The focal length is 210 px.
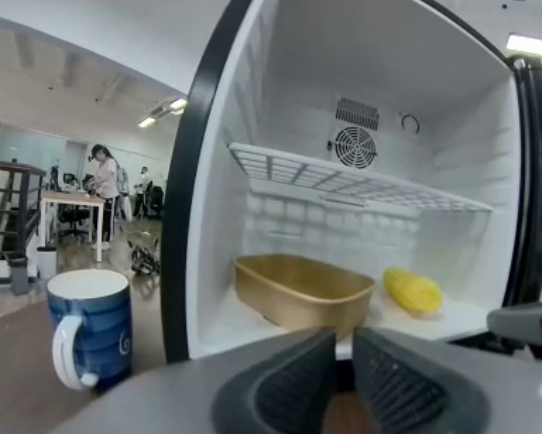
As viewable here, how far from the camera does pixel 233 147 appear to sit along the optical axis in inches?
7.66

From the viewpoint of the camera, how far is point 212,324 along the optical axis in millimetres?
188

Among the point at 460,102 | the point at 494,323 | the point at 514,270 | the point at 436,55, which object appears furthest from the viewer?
the point at 460,102

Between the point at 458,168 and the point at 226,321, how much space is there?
431 millimetres

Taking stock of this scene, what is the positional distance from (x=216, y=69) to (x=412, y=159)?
0.403 metres

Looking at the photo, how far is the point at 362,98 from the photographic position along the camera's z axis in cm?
36.7

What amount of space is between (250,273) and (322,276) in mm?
115

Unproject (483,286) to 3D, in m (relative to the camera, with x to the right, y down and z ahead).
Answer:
(0.303, 0.106, 0.200)

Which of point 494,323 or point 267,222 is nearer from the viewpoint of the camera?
point 494,323

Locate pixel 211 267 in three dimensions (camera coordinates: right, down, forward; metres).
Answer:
(-0.052, 0.043, 0.186)

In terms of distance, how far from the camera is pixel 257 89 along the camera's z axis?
257 millimetres

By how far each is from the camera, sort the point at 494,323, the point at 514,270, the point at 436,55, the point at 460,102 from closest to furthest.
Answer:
1. the point at 494,323
2. the point at 514,270
3. the point at 436,55
4. the point at 460,102

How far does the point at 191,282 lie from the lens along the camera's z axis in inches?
6.38

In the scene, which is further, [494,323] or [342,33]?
[342,33]

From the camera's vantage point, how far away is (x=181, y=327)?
0.534 ft

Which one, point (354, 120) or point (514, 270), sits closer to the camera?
point (514, 270)

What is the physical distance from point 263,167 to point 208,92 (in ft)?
0.371

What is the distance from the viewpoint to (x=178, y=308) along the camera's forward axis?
162 mm

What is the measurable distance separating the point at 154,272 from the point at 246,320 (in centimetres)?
34.9

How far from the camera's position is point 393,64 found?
27.2cm

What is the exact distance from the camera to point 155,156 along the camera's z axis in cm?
378.3

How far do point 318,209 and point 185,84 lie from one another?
9.530 feet

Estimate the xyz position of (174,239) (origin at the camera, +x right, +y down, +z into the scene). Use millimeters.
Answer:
(-71, 16, 160)
